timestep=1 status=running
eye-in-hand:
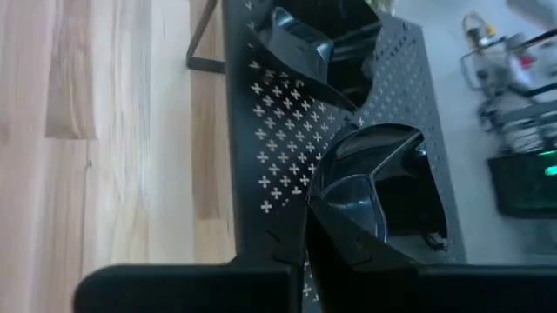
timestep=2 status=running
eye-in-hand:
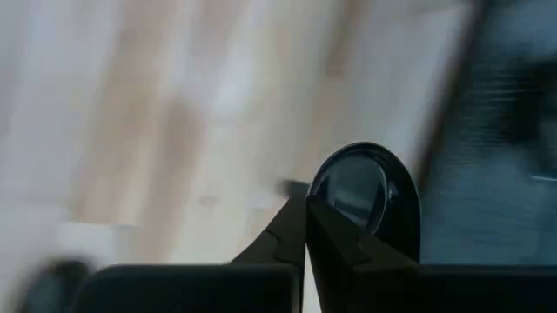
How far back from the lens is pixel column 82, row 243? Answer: approximately 0.7 ft
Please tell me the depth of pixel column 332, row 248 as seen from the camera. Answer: approximately 0.2 ft
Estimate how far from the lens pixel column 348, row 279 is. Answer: approximately 0.2 ft
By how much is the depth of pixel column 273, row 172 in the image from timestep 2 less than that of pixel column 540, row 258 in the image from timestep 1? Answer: 6.3 ft
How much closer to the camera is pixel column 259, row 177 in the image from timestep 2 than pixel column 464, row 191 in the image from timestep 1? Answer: 5.1 ft
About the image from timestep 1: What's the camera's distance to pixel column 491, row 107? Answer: approximately 6.9 ft
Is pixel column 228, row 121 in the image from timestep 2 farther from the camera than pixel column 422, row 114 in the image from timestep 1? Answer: no
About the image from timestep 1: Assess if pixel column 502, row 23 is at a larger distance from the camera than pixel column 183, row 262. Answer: yes
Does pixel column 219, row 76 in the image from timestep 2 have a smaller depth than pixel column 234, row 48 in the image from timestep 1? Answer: no
